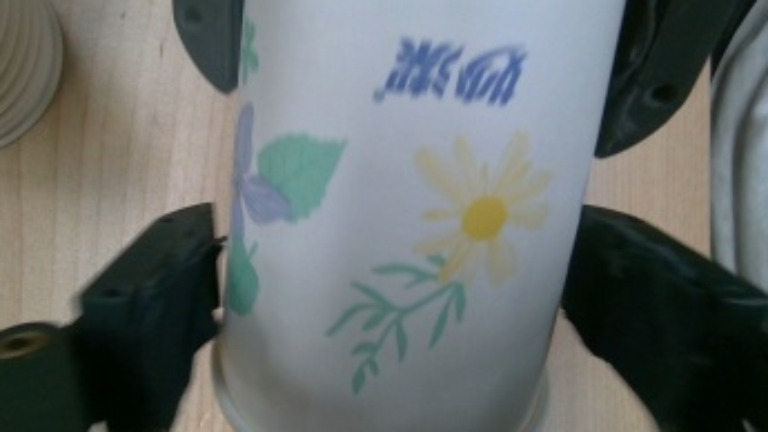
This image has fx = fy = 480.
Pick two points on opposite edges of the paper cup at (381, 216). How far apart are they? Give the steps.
Physical size ≈ 4.4 cm
Edges: (234, 204), (574, 233)
Size in the image = √((574 − 234)² + (233 − 204)²) = 341 px
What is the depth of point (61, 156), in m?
0.157
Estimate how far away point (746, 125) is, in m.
0.193
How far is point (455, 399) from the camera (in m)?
0.058
